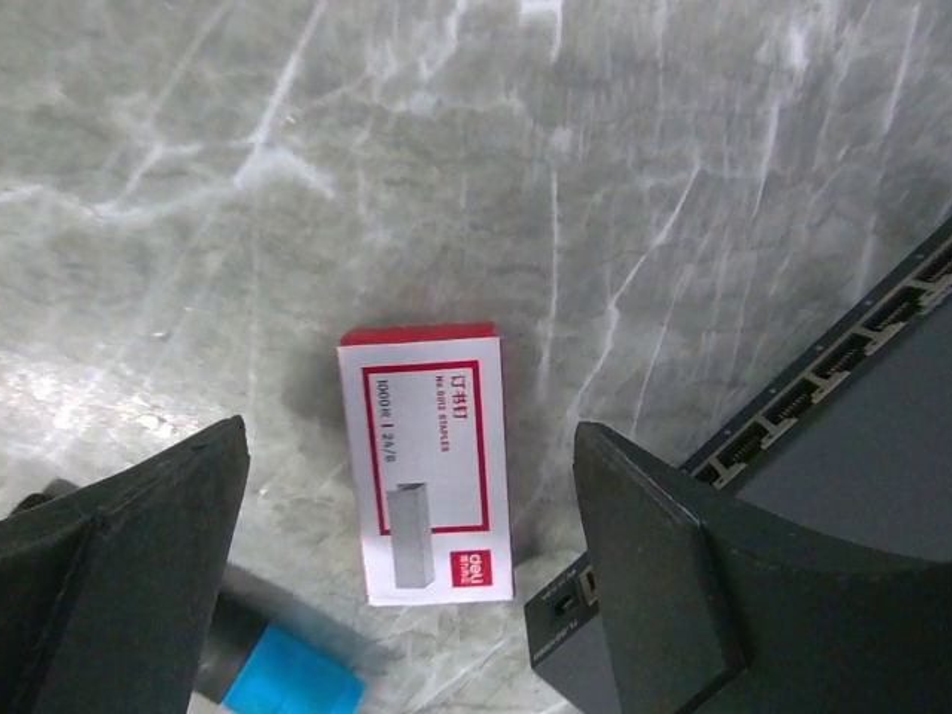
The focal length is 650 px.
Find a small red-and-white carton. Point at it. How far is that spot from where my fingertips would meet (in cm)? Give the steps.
Where the fingertips would meet: pixel (410, 435), depth ~ 14.9 cm
Small red-and-white carton: pixel (421, 372), depth ~ 14.8 cm
Forward = object depth - fingertip depth = 14.8 - 14.9 = -0.1 cm
Right of the fingertips ~ 0.3 cm
Down from the fingertips ~ -1.4 cm
Distance = sqrt(forward**2 + right**2 + down**2) = sqrt((-0.1)**2 + 0.3**2 + (-1.4)**2) = 1.4 cm
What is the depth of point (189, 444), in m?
0.12
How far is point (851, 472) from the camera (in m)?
0.14
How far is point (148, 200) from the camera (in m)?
0.16
